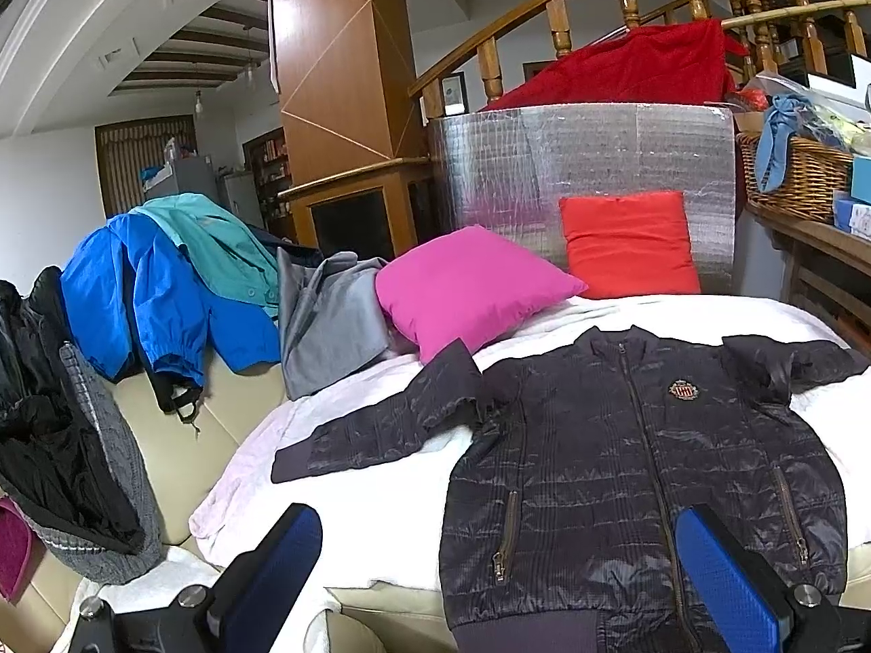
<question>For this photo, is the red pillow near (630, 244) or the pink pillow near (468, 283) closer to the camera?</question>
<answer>pink pillow</answer>
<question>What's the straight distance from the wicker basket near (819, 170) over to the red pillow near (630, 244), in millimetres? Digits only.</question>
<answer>605</answer>
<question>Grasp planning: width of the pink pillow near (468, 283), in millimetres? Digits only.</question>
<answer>349</answer>
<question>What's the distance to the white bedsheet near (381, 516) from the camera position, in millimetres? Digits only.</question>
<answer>495</answer>
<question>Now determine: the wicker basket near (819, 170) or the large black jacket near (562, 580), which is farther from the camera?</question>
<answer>wicker basket</answer>
